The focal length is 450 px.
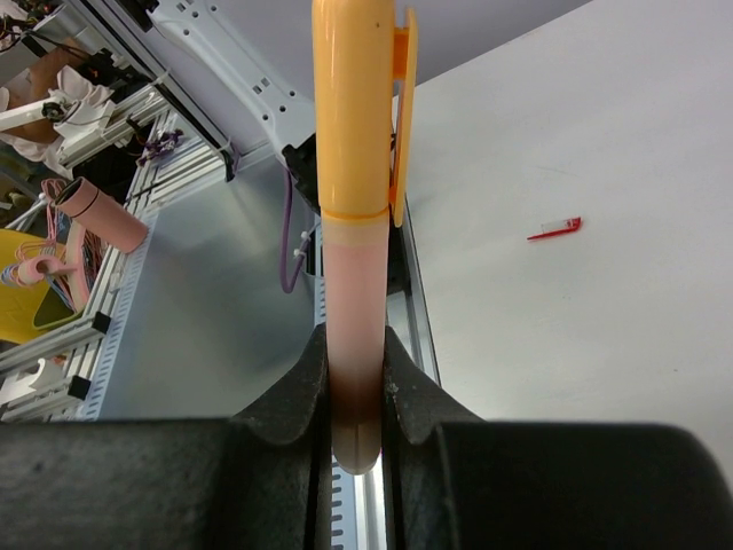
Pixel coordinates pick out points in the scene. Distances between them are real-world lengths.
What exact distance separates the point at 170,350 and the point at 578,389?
0.499 meters

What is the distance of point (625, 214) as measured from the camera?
404mm

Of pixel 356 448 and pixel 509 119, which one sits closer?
pixel 356 448

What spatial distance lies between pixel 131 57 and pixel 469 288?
0.579 m

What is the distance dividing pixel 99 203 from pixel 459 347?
633 mm

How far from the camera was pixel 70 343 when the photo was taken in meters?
0.695

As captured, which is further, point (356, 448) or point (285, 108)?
point (285, 108)

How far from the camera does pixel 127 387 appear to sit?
0.597 meters

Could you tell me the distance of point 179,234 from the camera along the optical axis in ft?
2.461

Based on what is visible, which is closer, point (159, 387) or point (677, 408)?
point (677, 408)

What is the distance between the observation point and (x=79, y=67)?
1416mm

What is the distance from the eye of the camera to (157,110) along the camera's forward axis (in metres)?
1.115

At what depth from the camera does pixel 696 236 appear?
0.366m

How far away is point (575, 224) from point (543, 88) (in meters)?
0.217

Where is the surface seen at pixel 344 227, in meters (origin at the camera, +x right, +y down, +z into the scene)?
(-0.004, -0.009, 0.085)

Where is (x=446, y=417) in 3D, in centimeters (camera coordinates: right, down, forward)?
(1.5, 2.5, 8.0)

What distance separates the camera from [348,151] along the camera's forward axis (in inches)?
3.07

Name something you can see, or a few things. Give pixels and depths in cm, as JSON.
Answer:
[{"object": "peach pen", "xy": [353, 287], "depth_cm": 9.2}]
